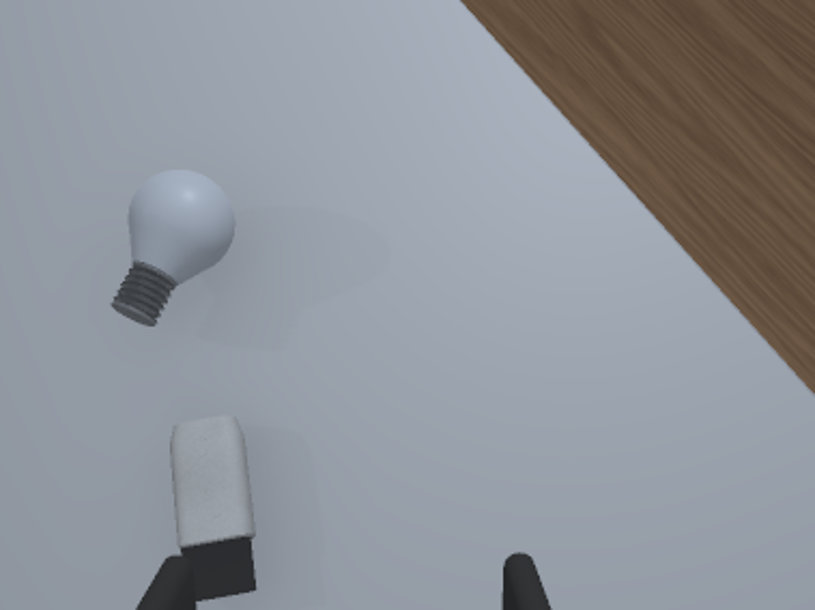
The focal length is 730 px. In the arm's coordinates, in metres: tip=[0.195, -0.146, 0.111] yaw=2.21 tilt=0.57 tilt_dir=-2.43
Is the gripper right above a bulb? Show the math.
Bulb: pixel (173, 239)
Where the gripper would land: (375, 590)
Offset right in the image ≈ -0.067 m
Offset up in the image ≈ 0.115 m
Image right, in the arm's axes = (cos(yaw), sin(yaw)) = (cos(2.21), sin(2.21)) = (-0.597, 0.803)
Image up, in the arm's axes = (-sin(yaw), cos(yaw)) = (-0.803, -0.597)
Move = offset right * image right + offset up * image up = -0.067 * (-0.597, 0.803) + 0.115 * (-0.803, -0.597) = (-0.052, -0.122) m
Target = tip + move = (0.195, -0.146) + (-0.052, -0.122) = (0.143, -0.268) m
Distance to move = sqrt((-0.052)^2 + (-0.122)^2) = 0.133 m
Lined up (within 0.02 m)? 0.133 >= 0.02, so no
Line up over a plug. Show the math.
Plug: pixel (213, 505)
Where the gripper would land: (375, 590)
Offset right in the image ≈ -0.051 m
Offset up in the image ≈ 0.027 m
Image right, in the arm's axes = (cos(yaw), sin(yaw)) = (cos(2.21), sin(2.21)) = (-0.597, 0.803)
Image up, in the arm's axes = (-sin(yaw), cos(yaw)) = (-0.803, -0.597)
Move = offset right * image right + offset up * image up = -0.051 * (-0.597, 0.803) + 0.027 * (-0.803, -0.597) = (0.009, -0.057) m
Target = tip + move = (0.195, -0.146) + (0.009, -0.057) = (0.204, -0.203) m
Distance to move = sqrt(0.009^2 + (-0.057)^2) = 0.058 m
Lined up before the move (within 0.02 m)? 0.058 >= 0.02, so no
